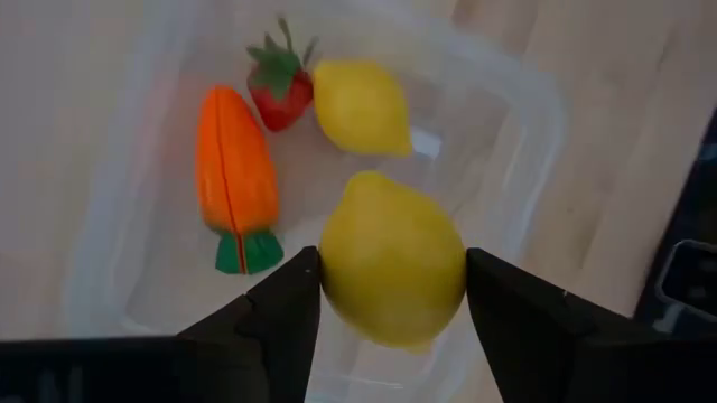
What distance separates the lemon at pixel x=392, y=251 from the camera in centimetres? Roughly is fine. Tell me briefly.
Depth: 9 cm.
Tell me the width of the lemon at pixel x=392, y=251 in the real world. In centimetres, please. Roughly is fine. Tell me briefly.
roughly 4 cm
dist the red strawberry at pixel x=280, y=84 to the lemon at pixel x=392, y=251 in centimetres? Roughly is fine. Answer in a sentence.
It's about 11 cm.
